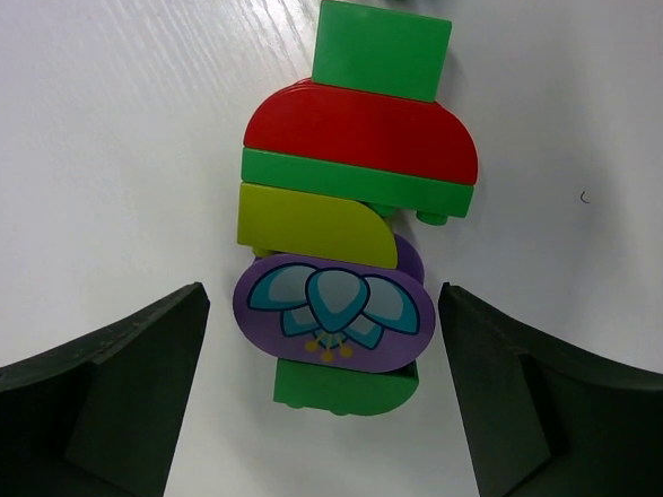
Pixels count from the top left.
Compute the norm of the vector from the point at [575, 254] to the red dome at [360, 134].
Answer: The vector from the point at [575, 254] to the red dome at [360, 134] has a length of 94 millimeters.
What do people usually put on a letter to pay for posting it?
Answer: A postage stamp
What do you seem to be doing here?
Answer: I seem to be getting ready to grasp an assembly of toy building blocks.
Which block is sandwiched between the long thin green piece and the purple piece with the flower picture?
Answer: The yellow-green block
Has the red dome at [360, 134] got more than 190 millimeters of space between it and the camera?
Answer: No
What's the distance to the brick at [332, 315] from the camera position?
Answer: The scene depth at the brick at [332, 315] is 137 millimeters.
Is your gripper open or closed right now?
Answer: It is open, with the jaws on either side of the purple block.
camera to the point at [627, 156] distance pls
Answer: The photo places the point at [627, 156] at a depth of 139 millimeters.
